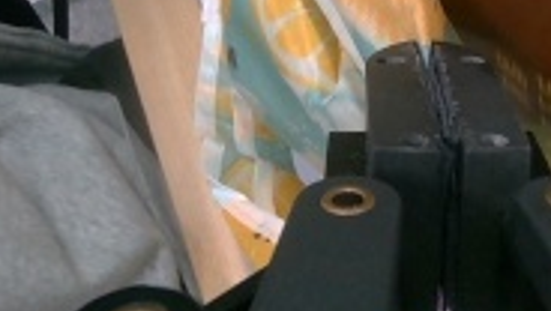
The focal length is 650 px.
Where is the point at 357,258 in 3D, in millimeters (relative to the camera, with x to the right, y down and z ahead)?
(8, 10, 65)

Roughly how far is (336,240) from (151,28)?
0.311 m

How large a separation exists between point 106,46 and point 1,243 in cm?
19.3

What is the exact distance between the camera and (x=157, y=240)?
0.295m

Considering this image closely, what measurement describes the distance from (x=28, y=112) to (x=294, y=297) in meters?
0.319

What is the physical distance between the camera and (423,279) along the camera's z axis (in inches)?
3.36

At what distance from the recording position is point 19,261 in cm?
25.1

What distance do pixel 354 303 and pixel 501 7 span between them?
6.3 centimetres

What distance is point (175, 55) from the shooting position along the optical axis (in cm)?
34.4

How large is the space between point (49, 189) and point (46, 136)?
0.123 ft

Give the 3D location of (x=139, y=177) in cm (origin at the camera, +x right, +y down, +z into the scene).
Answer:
(-6.5, 1.0, 34.1)

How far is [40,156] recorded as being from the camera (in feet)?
1.084

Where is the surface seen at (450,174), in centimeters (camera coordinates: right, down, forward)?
(2.2, 0.3, 8.2)

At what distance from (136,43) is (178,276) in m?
0.134

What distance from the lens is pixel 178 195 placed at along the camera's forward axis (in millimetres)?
315

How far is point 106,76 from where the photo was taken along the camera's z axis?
0.410 meters

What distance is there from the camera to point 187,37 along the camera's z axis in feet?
1.131

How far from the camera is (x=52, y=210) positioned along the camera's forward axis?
301 millimetres
